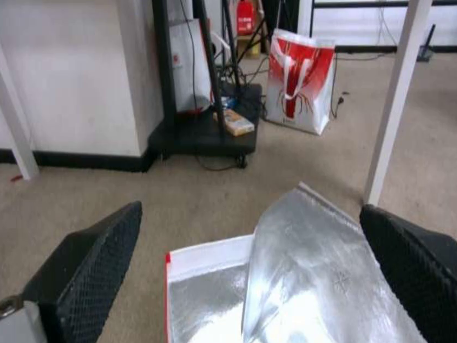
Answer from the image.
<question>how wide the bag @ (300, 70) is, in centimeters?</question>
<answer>28.9</answer>
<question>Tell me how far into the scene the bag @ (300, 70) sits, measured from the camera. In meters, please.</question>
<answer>1.154</answer>
